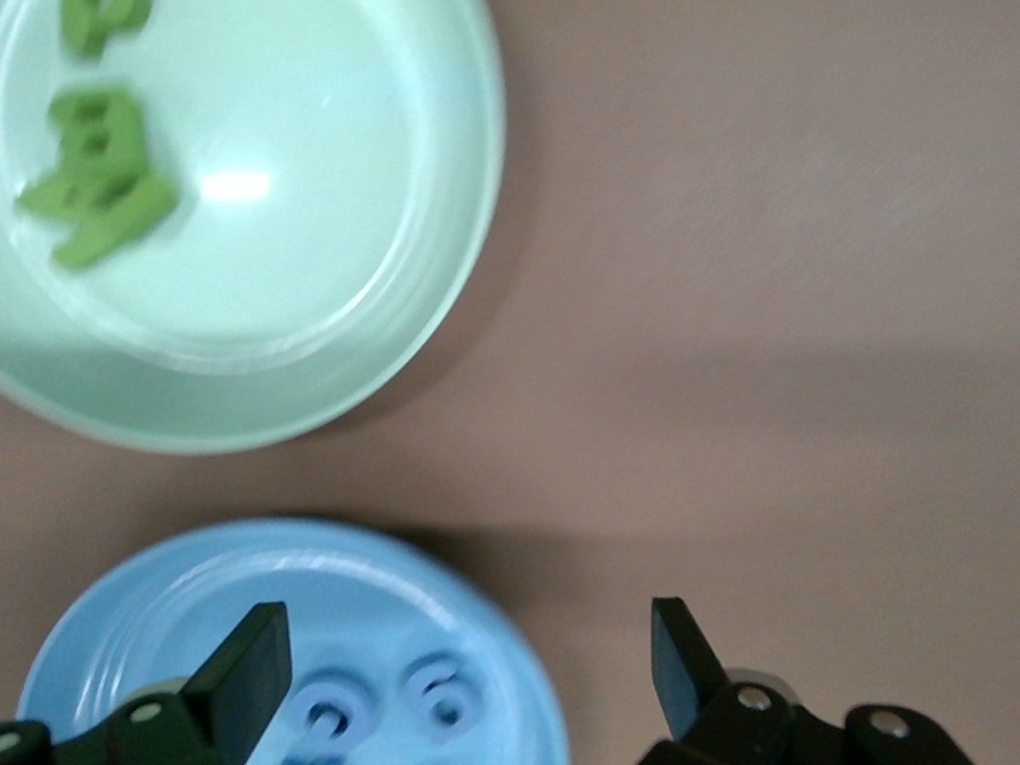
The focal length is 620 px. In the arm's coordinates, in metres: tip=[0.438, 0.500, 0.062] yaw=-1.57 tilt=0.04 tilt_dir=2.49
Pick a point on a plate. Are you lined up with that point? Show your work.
Plate: pixel (324, 131)
Where the gripper would land: (487, 518)
Offset right in the picture ~ -0.052 m
Offset up in the picture ~ 0.138 m
Picture right, in the arm's axes = (cos(yaw), sin(yaw)) = (cos(-1.57), sin(-1.57)) = (0.001, -1.000)
Picture up, in the arm's axes = (-sin(yaw), cos(yaw)) = (1.000, 0.001)
Move = offset right * picture right + offset up * picture up = -0.052 * (0.001, -1.000) + 0.138 * (1.000, 0.001) = (0.138, 0.052) m
New position = tip + move = (0.438, 0.500) + (0.138, 0.052) = (0.576, 0.552) m
Distance to move = sqrt(0.138**2 + 0.052**2) = 0.147 m
Lined up (within 0.02 m)? 0.147 >= 0.02, so no
